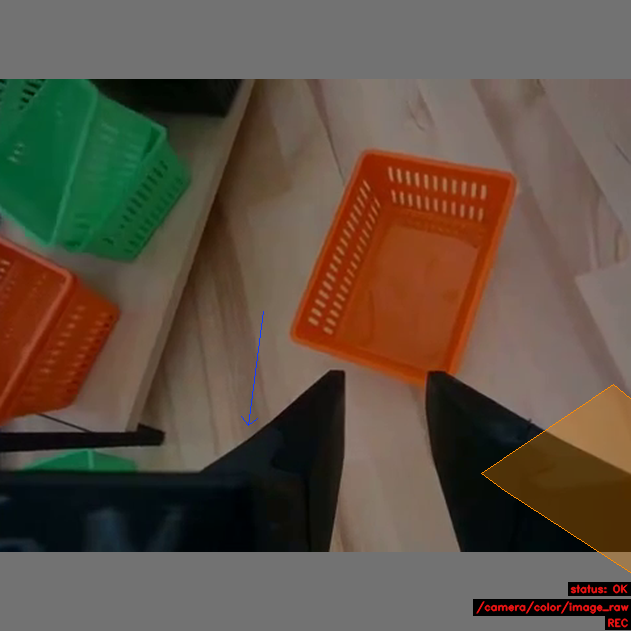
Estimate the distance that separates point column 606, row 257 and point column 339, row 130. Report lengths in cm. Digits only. 25.2
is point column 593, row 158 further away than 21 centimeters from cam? yes
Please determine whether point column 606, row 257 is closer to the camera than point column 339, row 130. yes
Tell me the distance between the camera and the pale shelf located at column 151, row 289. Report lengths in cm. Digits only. 35.7
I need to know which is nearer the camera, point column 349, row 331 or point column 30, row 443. point column 30, row 443
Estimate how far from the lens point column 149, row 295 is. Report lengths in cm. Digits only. 35.7
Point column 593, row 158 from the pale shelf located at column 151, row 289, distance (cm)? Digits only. 36.5
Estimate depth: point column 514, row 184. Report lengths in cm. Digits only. 26.8
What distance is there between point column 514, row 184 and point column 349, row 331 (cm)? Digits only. 16.0
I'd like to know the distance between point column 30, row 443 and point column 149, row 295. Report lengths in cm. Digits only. 13.6
